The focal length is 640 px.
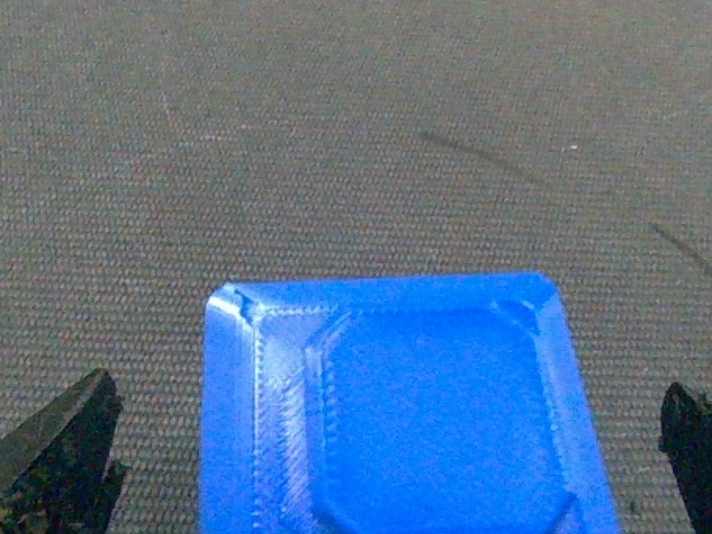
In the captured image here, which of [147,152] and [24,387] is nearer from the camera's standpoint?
[24,387]

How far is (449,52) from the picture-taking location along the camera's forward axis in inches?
8.33

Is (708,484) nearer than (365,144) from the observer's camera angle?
Yes

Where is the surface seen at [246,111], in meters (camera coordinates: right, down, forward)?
(-0.033, -0.047, 0.190)

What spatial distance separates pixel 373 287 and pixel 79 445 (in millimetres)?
45

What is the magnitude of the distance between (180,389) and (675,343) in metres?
0.121

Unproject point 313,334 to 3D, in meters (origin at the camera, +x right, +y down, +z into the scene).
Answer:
(-0.005, 0.008, 0.073)

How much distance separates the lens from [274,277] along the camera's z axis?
6.12 inches

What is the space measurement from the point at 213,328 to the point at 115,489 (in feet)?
0.124

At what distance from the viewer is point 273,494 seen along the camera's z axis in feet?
0.215

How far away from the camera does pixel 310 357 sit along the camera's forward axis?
0.234 feet

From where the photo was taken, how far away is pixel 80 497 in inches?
3.33

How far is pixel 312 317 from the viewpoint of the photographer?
0.246 feet

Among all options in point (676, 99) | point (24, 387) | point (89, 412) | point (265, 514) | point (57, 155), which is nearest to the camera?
point (265, 514)

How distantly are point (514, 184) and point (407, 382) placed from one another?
0.126 meters

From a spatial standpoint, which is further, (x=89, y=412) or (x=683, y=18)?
(x=683, y=18)

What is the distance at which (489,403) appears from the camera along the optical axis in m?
0.069

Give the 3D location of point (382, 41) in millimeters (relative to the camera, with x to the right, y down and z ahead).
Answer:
(9, -76, 212)

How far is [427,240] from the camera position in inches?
6.69

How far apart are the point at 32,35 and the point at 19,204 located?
0.229 ft

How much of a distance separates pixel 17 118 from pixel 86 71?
0.026 meters

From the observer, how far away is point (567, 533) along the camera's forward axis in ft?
0.220

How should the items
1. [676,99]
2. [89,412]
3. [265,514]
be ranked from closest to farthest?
[265,514] → [89,412] → [676,99]
